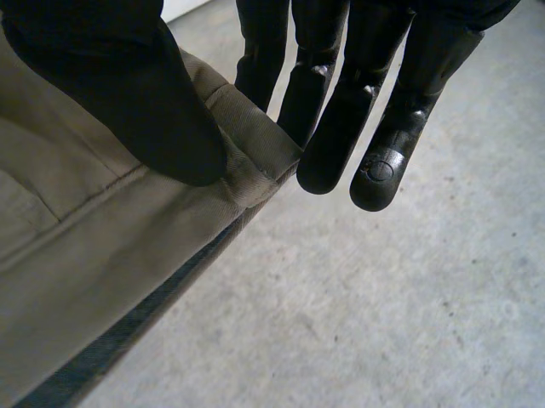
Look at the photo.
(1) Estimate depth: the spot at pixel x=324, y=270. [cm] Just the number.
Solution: 76.8
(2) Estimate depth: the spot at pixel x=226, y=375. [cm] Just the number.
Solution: 68.9
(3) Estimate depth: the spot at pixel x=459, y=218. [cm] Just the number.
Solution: 82.9
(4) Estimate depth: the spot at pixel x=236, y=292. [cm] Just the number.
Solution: 74.3
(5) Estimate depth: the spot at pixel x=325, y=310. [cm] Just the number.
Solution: 74.0
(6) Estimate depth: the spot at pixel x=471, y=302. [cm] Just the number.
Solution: 76.5
